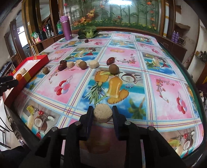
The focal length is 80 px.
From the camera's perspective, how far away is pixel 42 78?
0.662 ft

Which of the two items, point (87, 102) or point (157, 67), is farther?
point (157, 67)

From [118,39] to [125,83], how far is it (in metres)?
0.372

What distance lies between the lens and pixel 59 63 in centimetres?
25.5

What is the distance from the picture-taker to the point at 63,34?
1182mm

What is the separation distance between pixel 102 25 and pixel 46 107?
1451 mm

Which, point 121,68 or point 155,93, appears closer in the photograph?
point 155,93

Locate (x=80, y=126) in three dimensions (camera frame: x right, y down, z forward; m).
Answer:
(-0.022, 0.039, 0.070)

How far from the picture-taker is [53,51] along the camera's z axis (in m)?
0.371

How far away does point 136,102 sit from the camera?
135 mm

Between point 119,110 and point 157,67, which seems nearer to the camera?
point 119,110

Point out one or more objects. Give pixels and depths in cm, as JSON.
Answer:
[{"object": "leafy green vegetable", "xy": [89, 32], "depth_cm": 41.6}, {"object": "round tabletop", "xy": [168, 80], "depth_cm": 16.8}, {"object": "purple bottle", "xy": [66, 28], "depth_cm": 43.9}]

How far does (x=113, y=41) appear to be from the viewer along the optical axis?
0.366 meters

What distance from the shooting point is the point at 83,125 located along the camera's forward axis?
7.4 cm

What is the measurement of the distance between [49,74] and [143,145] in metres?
0.294

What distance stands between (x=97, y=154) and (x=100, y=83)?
0.449 ft

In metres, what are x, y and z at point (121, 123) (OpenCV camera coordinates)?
(0.020, 0.038, 0.075)

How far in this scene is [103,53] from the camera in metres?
0.274
